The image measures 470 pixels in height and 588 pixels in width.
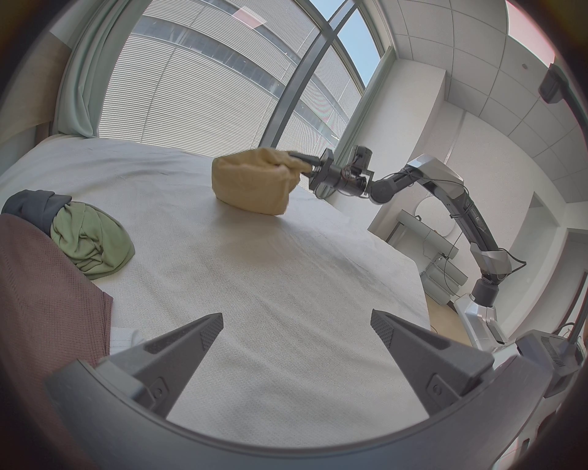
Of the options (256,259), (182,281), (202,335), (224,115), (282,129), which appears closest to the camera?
(202,335)

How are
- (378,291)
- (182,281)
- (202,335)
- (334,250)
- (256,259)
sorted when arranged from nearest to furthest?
(202,335) → (182,281) → (256,259) → (378,291) → (334,250)

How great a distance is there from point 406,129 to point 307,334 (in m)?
2.36

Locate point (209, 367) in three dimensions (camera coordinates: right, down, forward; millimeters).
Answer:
(-81, 127, 114)

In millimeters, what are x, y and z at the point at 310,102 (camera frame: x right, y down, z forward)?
(158, -1296, 1266)

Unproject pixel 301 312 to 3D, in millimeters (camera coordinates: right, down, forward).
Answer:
(11, 116, 225)

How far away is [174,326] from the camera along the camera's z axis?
0.419 feet

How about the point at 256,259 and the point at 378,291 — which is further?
the point at 378,291

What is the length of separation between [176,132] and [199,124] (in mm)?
174

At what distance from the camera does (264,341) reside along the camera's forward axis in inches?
6.41

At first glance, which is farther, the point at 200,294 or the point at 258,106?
the point at 258,106

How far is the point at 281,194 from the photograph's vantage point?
1.317 ft

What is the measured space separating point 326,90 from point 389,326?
1998mm

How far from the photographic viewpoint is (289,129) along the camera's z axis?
4.340 ft

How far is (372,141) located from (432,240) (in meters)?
1.63

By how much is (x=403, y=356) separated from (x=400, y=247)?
273.8 cm

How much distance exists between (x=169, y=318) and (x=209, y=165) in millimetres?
790

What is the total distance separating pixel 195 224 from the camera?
0.28 metres

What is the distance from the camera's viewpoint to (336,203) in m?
2.13

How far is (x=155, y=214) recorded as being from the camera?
24.1 cm

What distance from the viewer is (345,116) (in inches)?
65.19

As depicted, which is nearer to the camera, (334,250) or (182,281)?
(182,281)

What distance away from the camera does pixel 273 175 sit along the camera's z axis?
35.5cm
